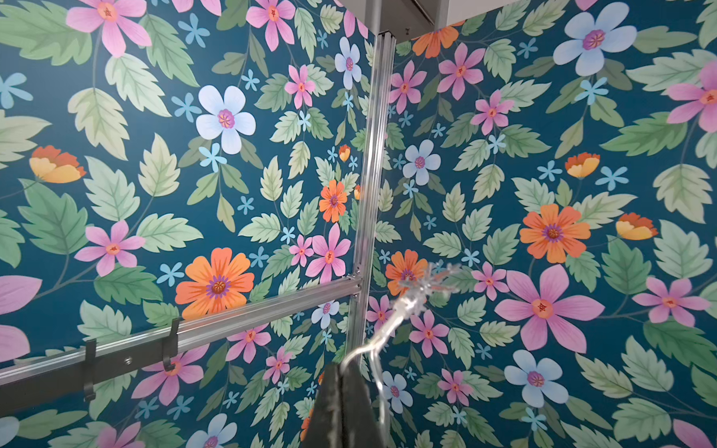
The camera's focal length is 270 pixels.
**depth from camera for pixel (289,88)
Report lengths in cm. Reply in plain English.**
The camera sees pixel (289,88) at a depth of 44.9 cm.

**Give me the depth of pixel (433,347). Report lengths in cm. Reply in plain English.**
Measured from the camera, pixel (433,347) is 58.8 cm away.

**Farther one, pixel (116,373) or pixel (544,177)? Reply in plain English.**
When pixel (116,373) and pixel (544,177) are compared by camera distance, the farther is pixel (544,177).

**What distance separates pixel (214,301) from the camera? Report lengths in cm. Reply in plain English.**
In this image, the depth of pixel (214,301) is roughly 41.2 cm.

**Calculate the distance from pixel (214,301) to pixel (116,373). Report lengths in cm. Reply in plain English.**
Going straight from pixel (214,301) to pixel (116,373) covers 13.4 cm.

**Which is further off, pixel (660,309) or pixel (96,126)? Reply in plain English.**
Of pixel (660,309) and pixel (96,126), the camera is farther from pixel (660,309).

